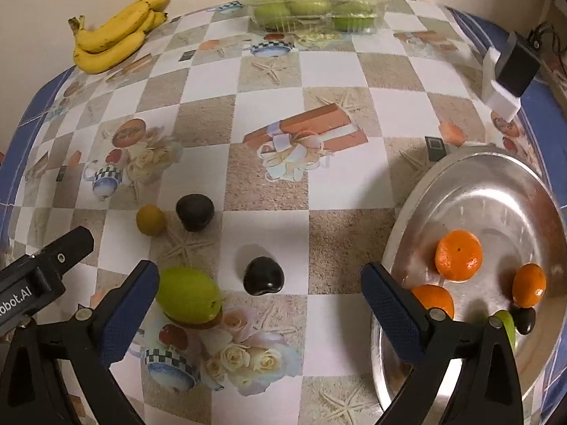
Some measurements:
Q: If you measured straight from the loose fruit near (263,275) to the bananas near (116,33) with a ruler, what would you get?
[a] 42.8cm
[b] 28.4cm
A: a
Q: To grasp the loose fruit near (263,275), what opening width is needed? Report lengths in cm.
A: 2.7cm
Q: Ranking the counter near (266,87) and the oranges near (458,255) by distance from the camera, which comes out farther?
[a] the counter
[b] the oranges
A: a
Q: Who's farther from the camera here, the bananas near (116,33) or the loose fruit near (263,275)?
[a] the loose fruit
[b] the bananas
A: b
